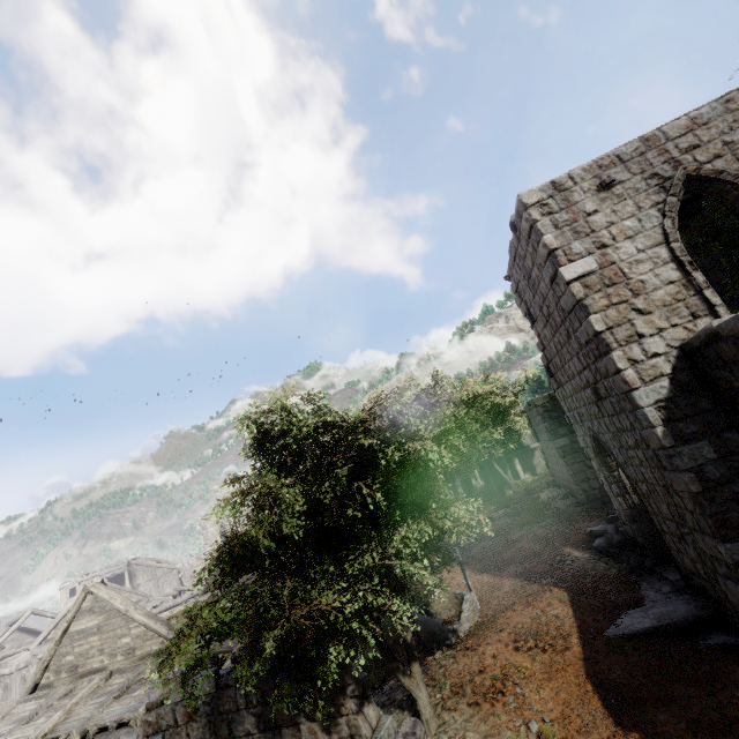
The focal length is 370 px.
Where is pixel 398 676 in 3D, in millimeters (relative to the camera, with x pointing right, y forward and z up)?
(611, 7668, -6362)

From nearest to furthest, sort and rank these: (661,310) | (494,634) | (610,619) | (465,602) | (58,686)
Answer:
(661,310)
(610,619)
(494,634)
(465,602)
(58,686)

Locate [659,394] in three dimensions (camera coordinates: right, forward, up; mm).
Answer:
(5575, 7094, -477)

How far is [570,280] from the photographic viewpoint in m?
7.95

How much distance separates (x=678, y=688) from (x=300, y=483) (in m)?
7.69

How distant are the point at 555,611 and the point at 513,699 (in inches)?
107

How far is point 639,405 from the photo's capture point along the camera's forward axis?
7.18 metres

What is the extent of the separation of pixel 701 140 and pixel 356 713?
13220mm

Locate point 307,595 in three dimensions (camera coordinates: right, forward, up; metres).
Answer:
(-1.08, 6.45, -3.94)

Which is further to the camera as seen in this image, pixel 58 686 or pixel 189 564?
pixel 189 564

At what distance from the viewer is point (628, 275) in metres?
7.69

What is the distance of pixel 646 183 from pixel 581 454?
482 inches

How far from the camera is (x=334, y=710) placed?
21.9 ft

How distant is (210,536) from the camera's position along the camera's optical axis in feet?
147

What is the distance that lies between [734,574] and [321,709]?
7590 mm

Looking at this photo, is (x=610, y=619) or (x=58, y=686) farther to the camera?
(x=58, y=686)

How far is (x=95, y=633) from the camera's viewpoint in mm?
13742

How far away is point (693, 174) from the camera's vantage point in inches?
303

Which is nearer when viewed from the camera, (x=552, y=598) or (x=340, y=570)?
(x=340, y=570)

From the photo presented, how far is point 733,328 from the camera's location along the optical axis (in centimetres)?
570

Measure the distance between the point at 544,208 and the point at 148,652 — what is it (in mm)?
18444

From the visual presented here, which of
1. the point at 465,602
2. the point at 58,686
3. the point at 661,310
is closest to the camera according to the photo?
the point at 661,310

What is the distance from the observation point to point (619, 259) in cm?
780
